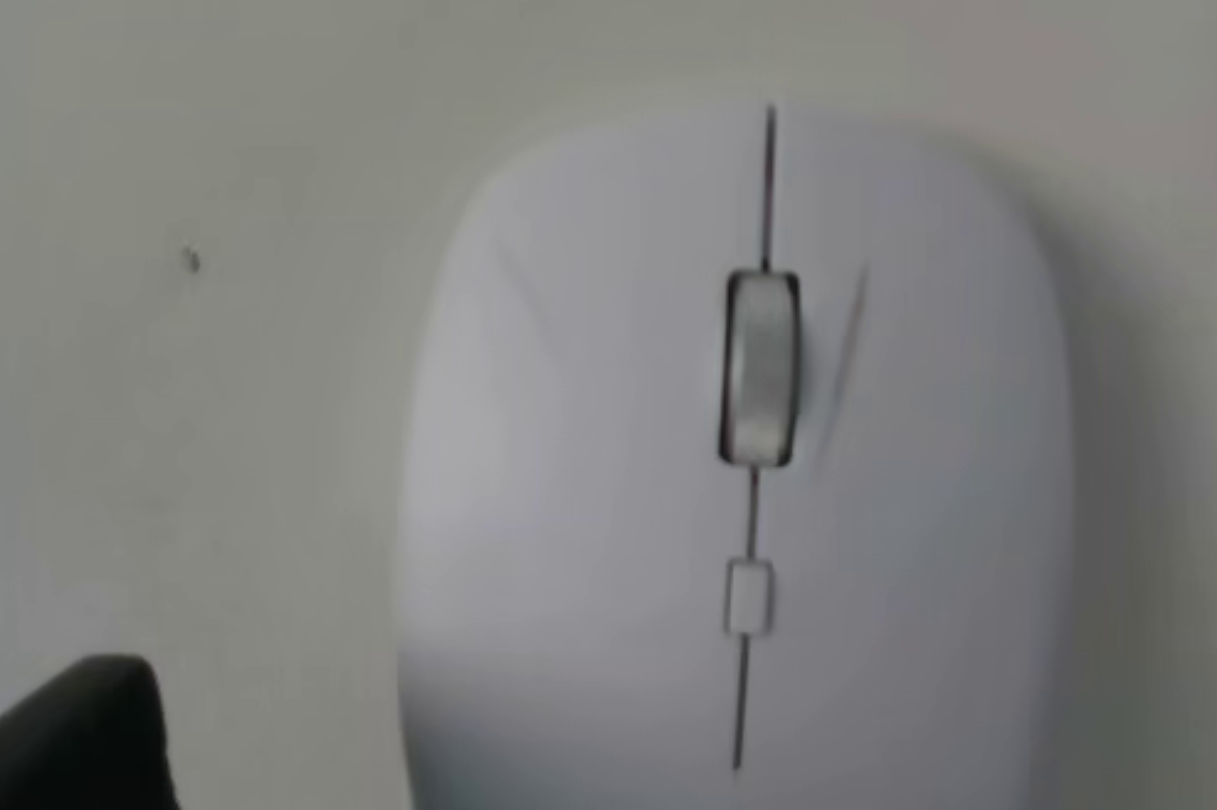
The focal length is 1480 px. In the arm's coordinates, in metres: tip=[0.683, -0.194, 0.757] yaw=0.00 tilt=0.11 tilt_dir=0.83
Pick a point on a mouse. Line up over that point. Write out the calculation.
Mouse: pixel (739, 519)
Where the gripper would land: (749, 604)
Offset right in the picture ≈ -0.001 m
Offset up in the picture ≈ 0.007 m
Picture right, in the arm's axes = (cos(yaw), sin(yaw)) = (cos(0.00), sin(0.00)) = (1.000, 0.000)
Picture up, in the arm's axes = (-sin(yaw), cos(yaw)) = (0.000, 1.000)
Move = offset right × picture right + offset up × picture up = -0.001 × (1.000, 0.000) + 0.007 × (0.000, 1.000) = (-0.001, 0.007) m
Target = tip + move = (0.683, -0.194) + (-0.001, 0.007) = (0.682, -0.187) m
Distance to move = √((-0.001)² + 0.007²) = 0.007 m
Lined up to begin with (within 0.02 m)? 0.007 < 0.02, so yes
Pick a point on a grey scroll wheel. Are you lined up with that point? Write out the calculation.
Grey scroll wheel: pixel (761, 366)
Where the gripper would land: (749, 604)
Offset right in the picture ≈ 0.002 m
Offset up in the picture ≈ 0.020 m
Picture right, in the arm's axes = (cos(yaw), sin(yaw)) = (cos(0.00), sin(0.00)) = (1.000, 0.000)
Picture up, in the arm's axes = (-sin(yaw), cos(yaw)) = (0.000, 1.000)
Move = offset right × picture right + offset up × picture up = 0.002 × (1.000, 0.000) + 0.020 × (0.000, 1.000) = (0.002, 0.020) m
Target = tip + move = (0.683, -0.194) + (0.002, 0.020) = (0.685, -0.174) m
Distance to move = √(0.002² + 0.020²) = 0.02010 m
Lined up (within 0.02 m)? 0.02010 ≥ 0.02, so no
